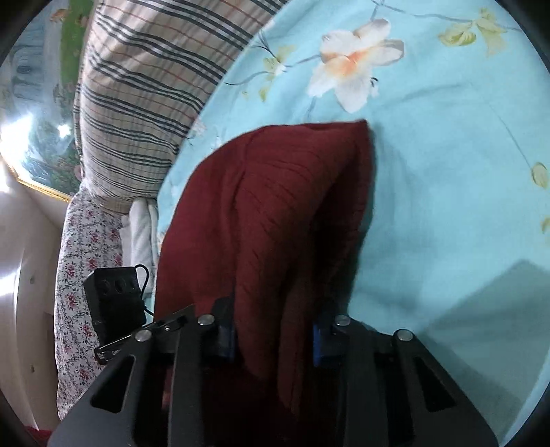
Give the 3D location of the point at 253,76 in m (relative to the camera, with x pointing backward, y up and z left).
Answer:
(-0.241, 0.209, 0.027)

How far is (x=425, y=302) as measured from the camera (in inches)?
2.57

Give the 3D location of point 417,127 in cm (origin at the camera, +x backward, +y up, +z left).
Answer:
(-8.2, 5.2, -7.6)

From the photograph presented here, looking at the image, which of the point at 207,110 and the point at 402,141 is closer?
the point at 402,141

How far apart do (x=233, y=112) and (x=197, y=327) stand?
0.970 ft

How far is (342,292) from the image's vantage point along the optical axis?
0.105 meters

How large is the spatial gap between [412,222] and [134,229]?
74.5 centimetres

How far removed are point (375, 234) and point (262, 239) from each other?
57 millimetres

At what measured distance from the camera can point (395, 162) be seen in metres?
0.093

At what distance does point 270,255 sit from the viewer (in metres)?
0.086

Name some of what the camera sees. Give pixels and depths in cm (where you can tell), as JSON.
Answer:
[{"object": "floral pillow", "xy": [84, 273]}, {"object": "blue sheet", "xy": [447, 206], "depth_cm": 6.7}]

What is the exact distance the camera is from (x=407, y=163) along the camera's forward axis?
8.7 centimetres

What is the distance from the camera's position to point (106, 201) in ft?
2.149

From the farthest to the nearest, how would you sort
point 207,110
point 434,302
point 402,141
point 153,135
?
point 153,135 → point 207,110 → point 402,141 → point 434,302

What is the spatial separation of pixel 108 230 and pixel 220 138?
2.464 feet

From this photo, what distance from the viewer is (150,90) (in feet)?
0.941

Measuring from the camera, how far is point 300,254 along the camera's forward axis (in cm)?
9.5

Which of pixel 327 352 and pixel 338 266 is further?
pixel 338 266
